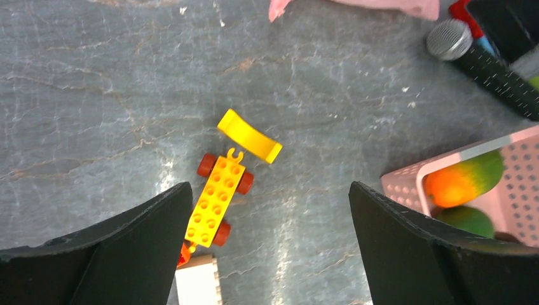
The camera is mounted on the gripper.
Does nudging the yellow brick at [227, 173] toward the right edge of the picture mean closing in on the green fruit at [464, 217] sideways? Answer: yes
If something were placed exactly halfway between the green fruit at [464, 217] and the yellow brick at [227, 173], would it appear to the left of the green fruit at [464, 217]? Answer: yes
